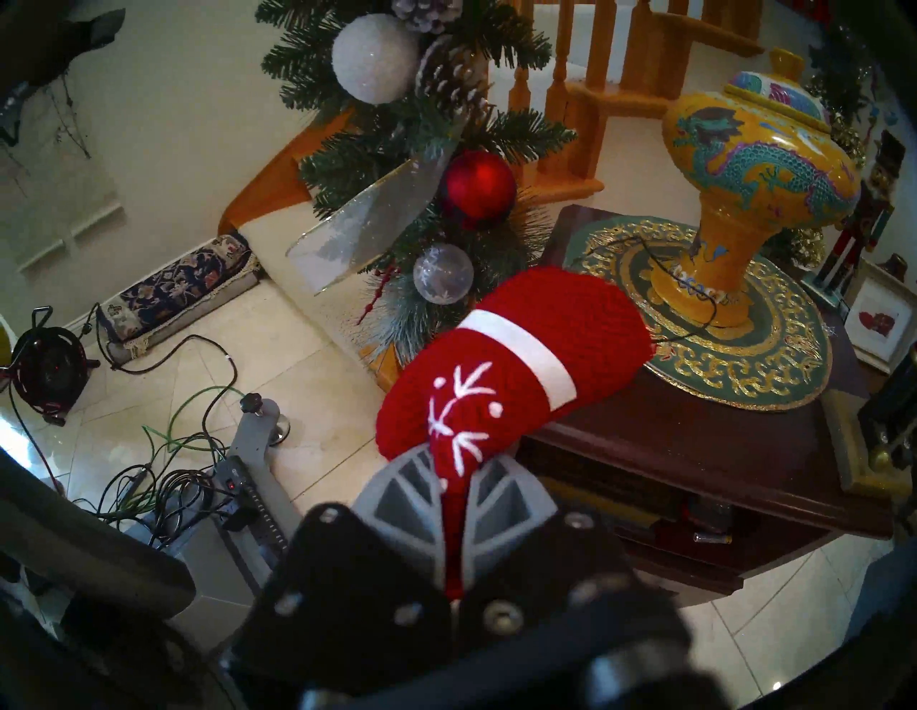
Give your best guess for how wide the shiny red ball at (479, 185) is. Roughly is fine.
76 millimetres
Find which of the small red knitted mitten at (502, 376) and the shiny red ball at (479, 185) lies farther from the camera.
the shiny red ball
How far does the shiny red ball at (479, 185) sit from the round green-and-gold embroidered mat at (744, 366)? Roughly is fine.
272 millimetres
